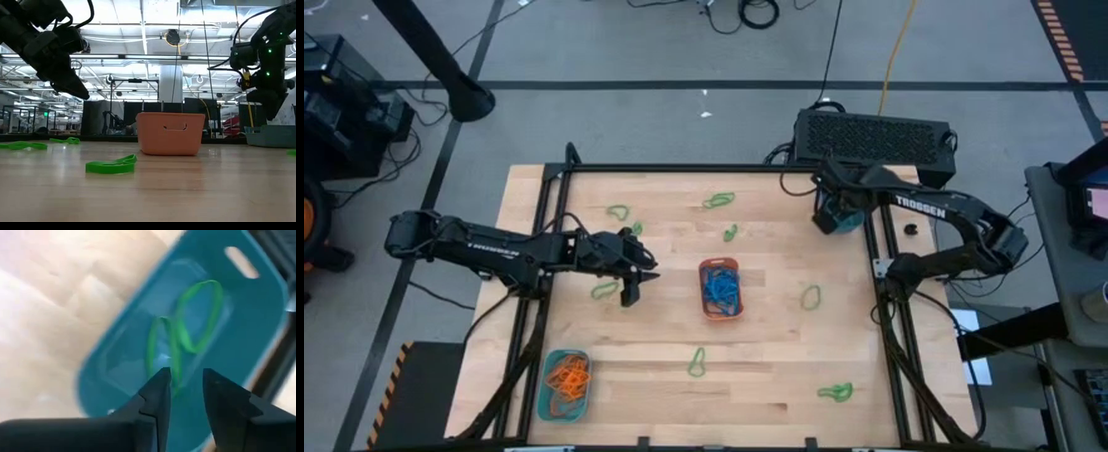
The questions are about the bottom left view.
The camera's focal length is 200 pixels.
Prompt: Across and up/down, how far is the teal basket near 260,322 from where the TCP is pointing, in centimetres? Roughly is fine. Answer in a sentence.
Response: The planar move that aligns the end effector with the teal basket near 260,322 is 7 centimetres right and 1 centimetre up.

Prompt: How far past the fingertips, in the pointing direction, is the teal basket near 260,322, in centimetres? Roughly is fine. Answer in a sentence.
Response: The forward offset of the teal basket near 260,322 from the gripper's fingertips along the gripper's axis is 7 centimetres.

